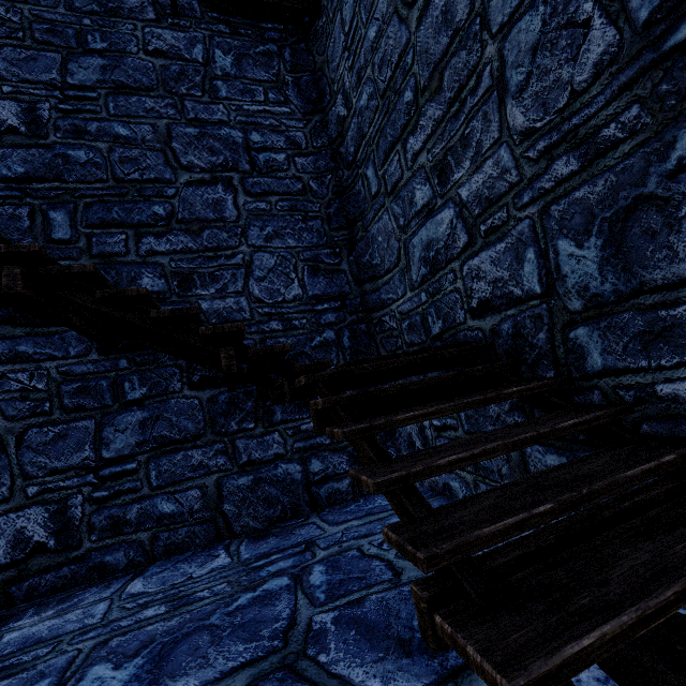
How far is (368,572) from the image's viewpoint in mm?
2777

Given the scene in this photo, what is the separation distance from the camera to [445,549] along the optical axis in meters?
1.19

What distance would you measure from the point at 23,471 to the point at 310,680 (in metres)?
3.86

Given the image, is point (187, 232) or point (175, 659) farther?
point (187, 232)

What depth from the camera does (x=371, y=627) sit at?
2133mm

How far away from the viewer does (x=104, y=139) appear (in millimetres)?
4727

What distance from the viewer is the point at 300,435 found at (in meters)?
4.70

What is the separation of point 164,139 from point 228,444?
14.5 feet

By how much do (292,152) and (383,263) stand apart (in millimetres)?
2536

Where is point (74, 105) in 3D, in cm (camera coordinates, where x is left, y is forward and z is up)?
(368, 470, 326)

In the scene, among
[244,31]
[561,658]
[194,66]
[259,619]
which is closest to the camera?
[561,658]

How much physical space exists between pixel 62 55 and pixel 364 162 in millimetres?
4473

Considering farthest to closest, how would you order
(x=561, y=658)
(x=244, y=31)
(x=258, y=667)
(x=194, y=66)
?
1. (x=244, y=31)
2. (x=194, y=66)
3. (x=258, y=667)
4. (x=561, y=658)

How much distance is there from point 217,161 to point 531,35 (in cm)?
429

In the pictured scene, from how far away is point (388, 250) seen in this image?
459 centimetres

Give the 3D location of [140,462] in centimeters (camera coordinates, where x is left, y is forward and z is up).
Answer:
(241, 409, -143)

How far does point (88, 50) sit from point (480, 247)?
619 cm

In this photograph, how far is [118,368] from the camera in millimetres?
4219

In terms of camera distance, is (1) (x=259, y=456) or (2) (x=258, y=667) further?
(1) (x=259, y=456)

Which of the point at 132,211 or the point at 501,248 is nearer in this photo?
the point at 501,248

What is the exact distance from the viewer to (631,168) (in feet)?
6.21

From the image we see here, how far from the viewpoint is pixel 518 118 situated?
250 cm

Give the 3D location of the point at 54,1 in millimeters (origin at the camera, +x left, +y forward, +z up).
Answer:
(4139, 4914, 4891)
